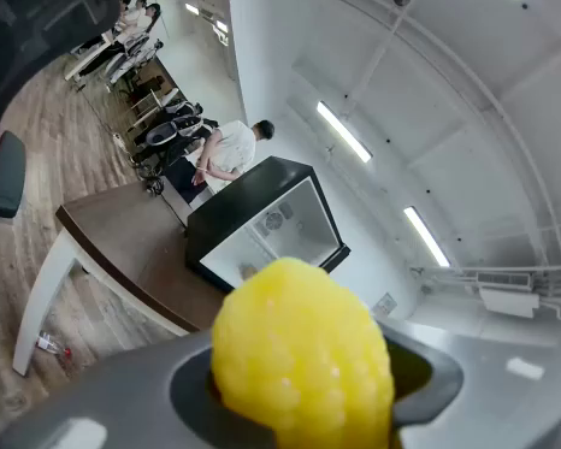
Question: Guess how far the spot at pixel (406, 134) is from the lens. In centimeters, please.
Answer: Around 209.1 cm.

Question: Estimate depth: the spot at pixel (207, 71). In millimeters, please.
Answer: Its depth is about 3474 mm.

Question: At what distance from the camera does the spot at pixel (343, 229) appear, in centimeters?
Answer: The depth is 375.2 cm.

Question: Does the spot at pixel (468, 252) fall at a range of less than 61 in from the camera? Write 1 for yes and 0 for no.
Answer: 0

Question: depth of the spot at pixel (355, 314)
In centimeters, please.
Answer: The spot at pixel (355, 314) sits about 7.2 cm away.

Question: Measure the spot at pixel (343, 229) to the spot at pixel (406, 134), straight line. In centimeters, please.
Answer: approx 225.4 cm

